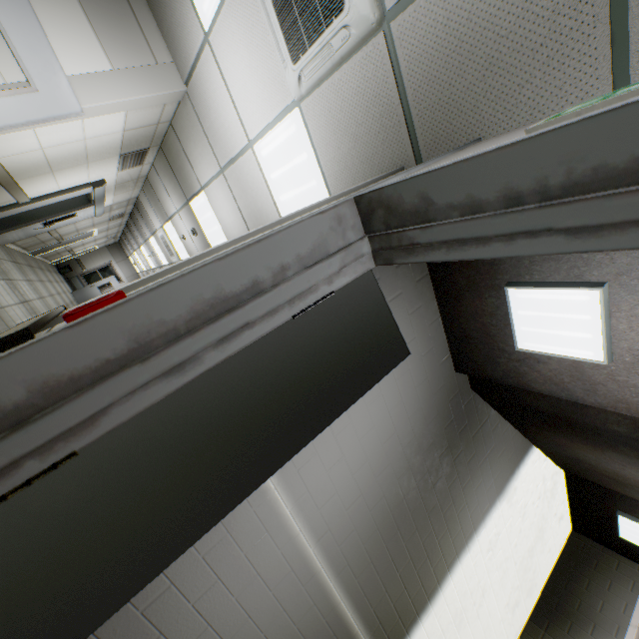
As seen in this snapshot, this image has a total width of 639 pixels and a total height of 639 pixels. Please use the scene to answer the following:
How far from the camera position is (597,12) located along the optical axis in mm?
1249

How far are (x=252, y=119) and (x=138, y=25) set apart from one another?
6.39ft

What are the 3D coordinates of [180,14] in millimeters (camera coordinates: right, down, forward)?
(-1432, -3136, 3285)

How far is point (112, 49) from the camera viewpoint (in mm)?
3527

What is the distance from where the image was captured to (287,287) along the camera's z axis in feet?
3.04

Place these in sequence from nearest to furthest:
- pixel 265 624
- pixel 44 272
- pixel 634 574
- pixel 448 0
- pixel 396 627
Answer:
pixel 448 0 < pixel 265 624 < pixel 396 627 < pixel 634 574 < pixel 44 272

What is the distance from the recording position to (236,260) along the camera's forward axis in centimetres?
86

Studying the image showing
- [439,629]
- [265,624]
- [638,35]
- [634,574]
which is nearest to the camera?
[638,35]

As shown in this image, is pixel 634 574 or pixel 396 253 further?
pixel 634 574

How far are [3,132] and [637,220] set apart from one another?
4.97 metres

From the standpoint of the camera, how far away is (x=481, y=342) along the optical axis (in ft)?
8.35

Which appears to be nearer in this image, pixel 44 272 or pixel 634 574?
pixel 634 574

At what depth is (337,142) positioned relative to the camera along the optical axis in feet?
8.38

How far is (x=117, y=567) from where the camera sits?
0.74 meters

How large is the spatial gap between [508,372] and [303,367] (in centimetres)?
215

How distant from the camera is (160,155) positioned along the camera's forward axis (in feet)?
19.2

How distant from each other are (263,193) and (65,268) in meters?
18.6

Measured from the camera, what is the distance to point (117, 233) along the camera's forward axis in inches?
583

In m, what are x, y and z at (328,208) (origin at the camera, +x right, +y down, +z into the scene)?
(0.03, -0.35, 1.02)

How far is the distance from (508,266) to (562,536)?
17.9 feet

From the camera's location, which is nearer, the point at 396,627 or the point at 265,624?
the point at 265,624

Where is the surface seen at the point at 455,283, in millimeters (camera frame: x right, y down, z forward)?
(1044, -279, 2447)

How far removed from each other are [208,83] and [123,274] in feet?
61.4
